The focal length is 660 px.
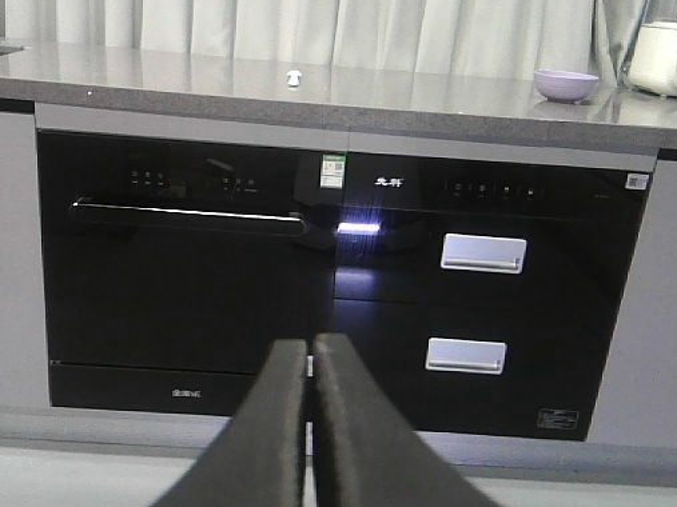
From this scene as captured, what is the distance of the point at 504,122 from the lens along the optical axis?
1.17 m

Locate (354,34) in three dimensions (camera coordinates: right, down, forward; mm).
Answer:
(41, -567, 1694)

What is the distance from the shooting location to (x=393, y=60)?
5.652ft

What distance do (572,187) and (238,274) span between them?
0.64 meters

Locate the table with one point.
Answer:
[159,72]

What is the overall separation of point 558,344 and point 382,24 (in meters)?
0.89

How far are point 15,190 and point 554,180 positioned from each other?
3.289 ft

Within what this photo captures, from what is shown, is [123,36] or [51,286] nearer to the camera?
[51,286]

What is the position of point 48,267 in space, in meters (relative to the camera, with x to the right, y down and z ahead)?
(-0.570, 0.028, 1.294)

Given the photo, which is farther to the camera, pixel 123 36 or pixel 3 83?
pixel 123 36

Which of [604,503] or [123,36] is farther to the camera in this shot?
[123,36]

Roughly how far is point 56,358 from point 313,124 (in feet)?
2.40

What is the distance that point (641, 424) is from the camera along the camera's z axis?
4.774 ft

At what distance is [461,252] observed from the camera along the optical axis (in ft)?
4.22

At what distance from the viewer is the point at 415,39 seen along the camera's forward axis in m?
1.70

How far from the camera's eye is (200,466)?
77 mm

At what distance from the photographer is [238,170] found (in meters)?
1.19

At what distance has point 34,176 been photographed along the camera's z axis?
122.5cm
